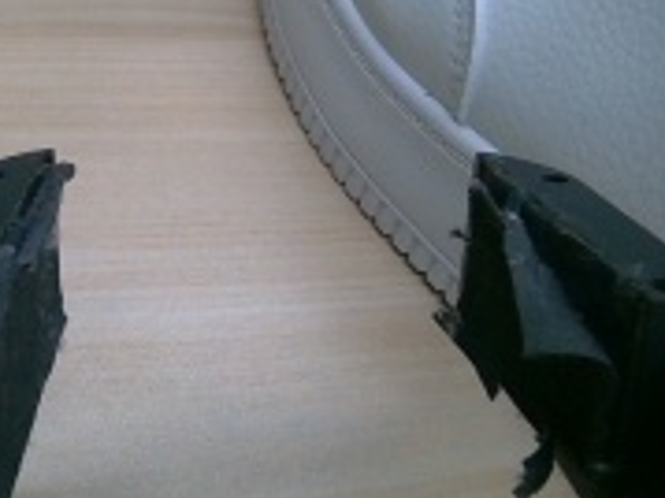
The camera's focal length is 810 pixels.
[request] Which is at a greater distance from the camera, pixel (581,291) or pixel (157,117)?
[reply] pixel (157,117)
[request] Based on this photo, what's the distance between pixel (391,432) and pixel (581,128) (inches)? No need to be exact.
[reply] 2 inches
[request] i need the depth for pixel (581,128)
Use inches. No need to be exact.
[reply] 5 inches
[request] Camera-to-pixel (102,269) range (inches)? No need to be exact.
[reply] 6 inches
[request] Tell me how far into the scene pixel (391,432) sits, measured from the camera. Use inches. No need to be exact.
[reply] 6 inches
